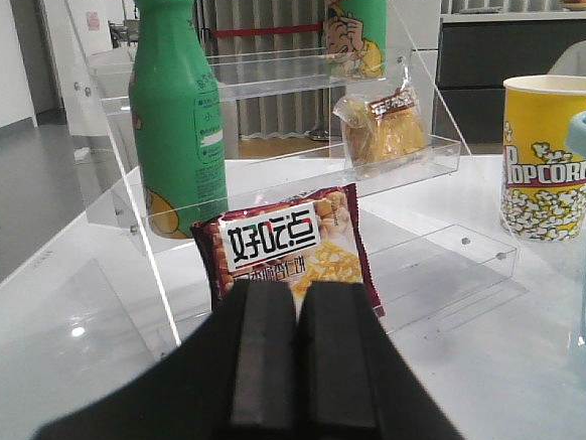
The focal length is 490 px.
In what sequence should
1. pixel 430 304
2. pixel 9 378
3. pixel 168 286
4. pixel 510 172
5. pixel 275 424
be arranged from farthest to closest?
pixel 510 172
pixel 168 286
pixel 430 304
pixel 9 378
pixel 275 424

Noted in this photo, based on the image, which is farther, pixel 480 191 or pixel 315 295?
pixel 480 191

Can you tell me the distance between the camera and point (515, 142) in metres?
0.55

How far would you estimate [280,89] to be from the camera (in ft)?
1.55

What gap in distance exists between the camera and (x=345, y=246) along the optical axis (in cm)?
40.1

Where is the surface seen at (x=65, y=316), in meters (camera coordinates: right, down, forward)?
(-0.214, 0.091, 0.475)

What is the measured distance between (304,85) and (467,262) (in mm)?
260

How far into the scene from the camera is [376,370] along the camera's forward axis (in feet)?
0.27

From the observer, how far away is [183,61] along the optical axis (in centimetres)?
34.4

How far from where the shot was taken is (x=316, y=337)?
9.1 cm

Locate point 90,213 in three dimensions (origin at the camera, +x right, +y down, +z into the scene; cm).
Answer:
(-25.2, -0.8, 62.0)

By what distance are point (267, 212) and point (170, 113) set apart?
98 millimetres

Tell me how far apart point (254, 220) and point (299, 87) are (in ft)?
0.60

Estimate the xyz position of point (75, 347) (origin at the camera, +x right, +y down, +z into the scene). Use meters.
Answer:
(-0.185, 0.108, 0.430)

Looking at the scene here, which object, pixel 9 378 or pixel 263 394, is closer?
pixel 263 394

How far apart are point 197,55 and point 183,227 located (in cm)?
12.6

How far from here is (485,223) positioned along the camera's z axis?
632 millimetres

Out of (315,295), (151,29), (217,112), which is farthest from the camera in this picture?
(217,112)

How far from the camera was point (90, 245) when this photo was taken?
2.035 ft

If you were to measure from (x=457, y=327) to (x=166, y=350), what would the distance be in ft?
0.82

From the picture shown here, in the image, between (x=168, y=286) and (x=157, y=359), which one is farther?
(x=168, y=286)

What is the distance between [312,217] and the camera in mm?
383

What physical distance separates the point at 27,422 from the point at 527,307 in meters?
0.42
